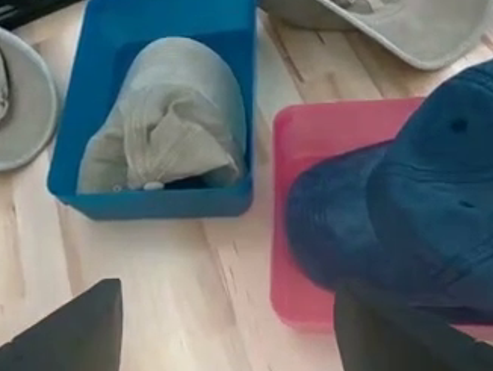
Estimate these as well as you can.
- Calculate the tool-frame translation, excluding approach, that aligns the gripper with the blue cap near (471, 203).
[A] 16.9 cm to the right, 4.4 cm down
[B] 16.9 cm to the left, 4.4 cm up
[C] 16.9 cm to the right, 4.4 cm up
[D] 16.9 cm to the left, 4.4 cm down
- A
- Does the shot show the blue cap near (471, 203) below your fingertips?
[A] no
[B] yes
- A
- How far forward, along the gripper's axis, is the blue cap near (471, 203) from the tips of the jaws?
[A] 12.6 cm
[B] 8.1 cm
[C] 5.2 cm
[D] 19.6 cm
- D
